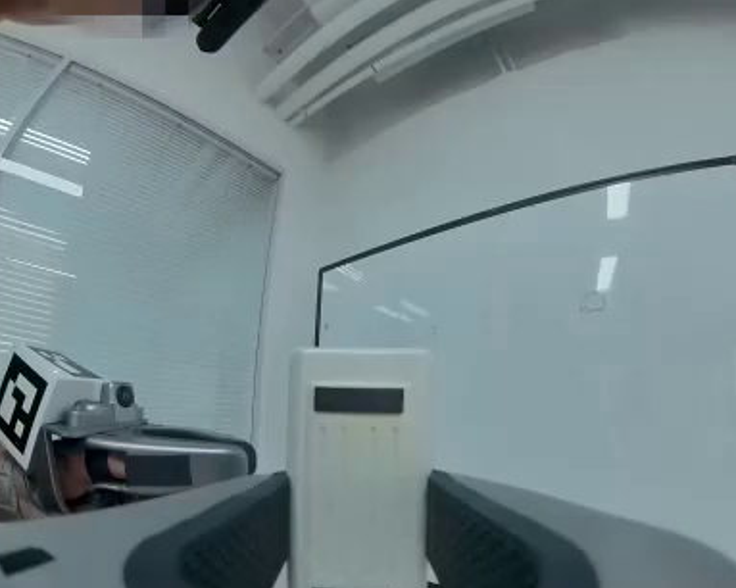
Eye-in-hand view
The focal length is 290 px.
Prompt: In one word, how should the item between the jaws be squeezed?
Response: Gently

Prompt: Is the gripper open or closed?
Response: The gripper is closed around an object.

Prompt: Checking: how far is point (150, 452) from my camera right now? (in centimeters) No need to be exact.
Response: about 12 centimeters

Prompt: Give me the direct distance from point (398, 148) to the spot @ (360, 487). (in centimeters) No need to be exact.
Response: about 157 centimeters

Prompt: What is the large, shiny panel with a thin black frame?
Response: It is a whiteboard.

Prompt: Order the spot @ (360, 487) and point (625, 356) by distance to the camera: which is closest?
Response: the spot @ (360, 487)

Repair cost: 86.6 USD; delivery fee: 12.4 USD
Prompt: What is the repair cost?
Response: The repair cost is 86.6 USD.

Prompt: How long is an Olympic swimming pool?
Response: An Olympic swimming pool is 50 metres long.

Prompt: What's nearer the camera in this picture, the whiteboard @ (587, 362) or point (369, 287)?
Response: the whiteboard @ (587, 362)

